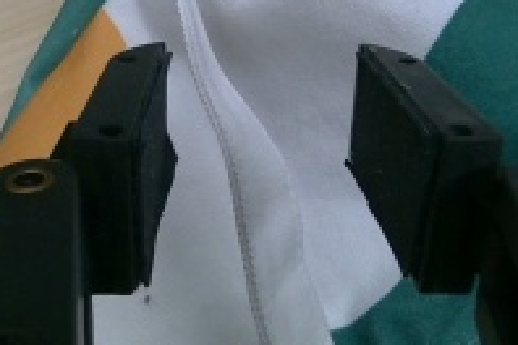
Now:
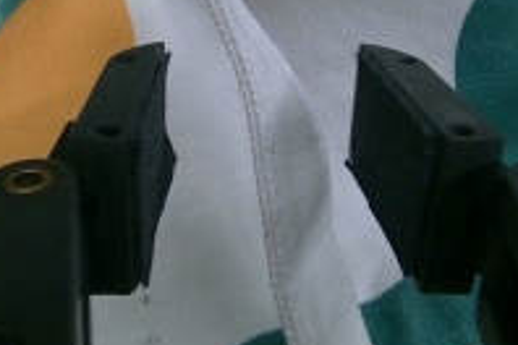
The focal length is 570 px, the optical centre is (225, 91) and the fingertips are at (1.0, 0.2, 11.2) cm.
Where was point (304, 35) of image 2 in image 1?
[285, 99]
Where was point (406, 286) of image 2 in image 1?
[379, 308]
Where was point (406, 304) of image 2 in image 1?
[377, 328]
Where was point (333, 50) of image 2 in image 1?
[308, 111]
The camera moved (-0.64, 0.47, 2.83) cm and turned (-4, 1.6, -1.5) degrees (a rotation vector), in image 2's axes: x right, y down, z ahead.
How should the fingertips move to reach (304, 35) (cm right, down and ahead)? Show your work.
Same point in image 1: (285, 99)
Lens distortion: small
With the camera's turn undone = (285, 99) rotated by (4, -1.6, 1.5) degrees = (269, 61)
Shift in x = 269 − 304 = -35 px
Pixels from centre = 269 − 225 = 44 px
Depth = (focal length × move right − pixels from centre × move ahead) / shift = (570 × (-0.64) − 44 × 2.83) / (-35) = (-364.8 − 124.52) / (-35) = -489.32 / (-35) = 14.0 cm
Right of the camera = (x − centre x) × depth / focal length = (304 − 225) × 14.0 / 570 = 1.9 cm
Down from the camera = (y − centre y) × depth / focal length = (35 − 91) × 14.0 / 570 = -1.4 cm
From the fingertips = (right, down, depth) − fingertips = (1.9, -1.4, 14.0) − (1.0, 0.2, 11.2) = (0.9, -1.6, 2.8) cm
Between the fingers? no
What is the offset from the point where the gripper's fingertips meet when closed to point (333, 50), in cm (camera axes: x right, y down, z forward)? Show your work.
Same point in image 1: (308, 111)
Lens distortion: small
With the camera's turn undone = (308, 111) rotated by (4, -1.6, 1.5) degrees = (292, 73)
Shift in x = 292 − 333 = -41 px
Pixels from centre = 292 − 225 = 67 px
Depth = (focal length × move right − pixels from centre × move ahead) / shift = (570 × (-0.64) − 67 × 2.83) / (-41) = (-364.8 − 189.61) / (-41) = -554.41 / (-41) = 13.5 cm
Right of the camera = (x − centre x) × depth / focal length = (333 − 225) × 13.5 / 570 = 2.6 cm
Down from the camera = (y − centre y) × depth / focal length = (50 − 91) × 13.5 / 570 = -1.0 cm
From the fingertips = (right, down, depth) − fingertips = (2.6, -1.0, 13.5) − (1.0, 0.2, 11.2) = (1.6, -1.2, 2.3) cm
Between the fingers? no
